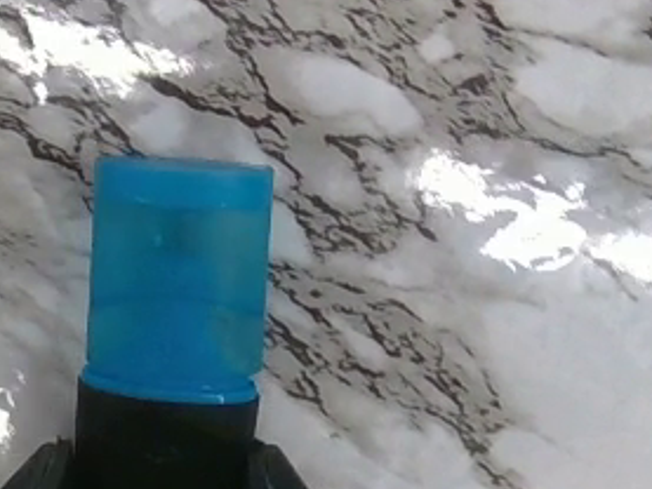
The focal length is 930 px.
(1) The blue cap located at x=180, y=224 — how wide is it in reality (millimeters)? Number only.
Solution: 25
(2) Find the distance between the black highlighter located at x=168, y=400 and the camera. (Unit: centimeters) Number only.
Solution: 13.4
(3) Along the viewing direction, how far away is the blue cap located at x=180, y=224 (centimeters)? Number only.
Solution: 12.9
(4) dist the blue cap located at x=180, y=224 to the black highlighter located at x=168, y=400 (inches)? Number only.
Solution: 1.0
